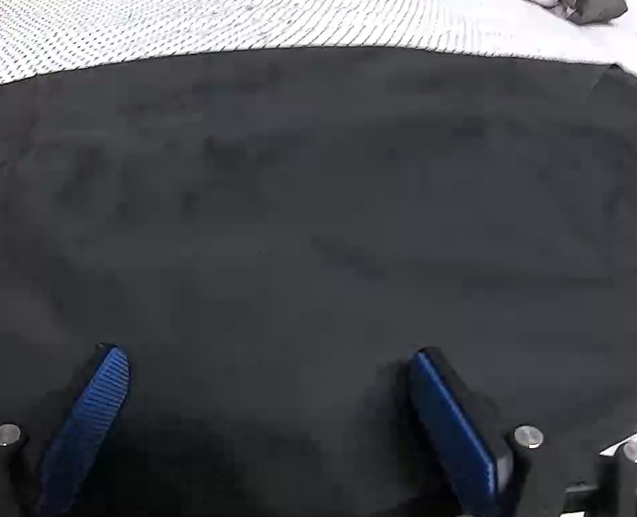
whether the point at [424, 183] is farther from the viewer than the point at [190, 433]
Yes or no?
yes
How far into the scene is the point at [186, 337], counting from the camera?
0.120m
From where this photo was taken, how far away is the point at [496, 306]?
0.145m
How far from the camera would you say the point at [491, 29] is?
0.424m
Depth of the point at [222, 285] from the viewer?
0.133m
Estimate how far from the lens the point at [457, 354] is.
0.132m
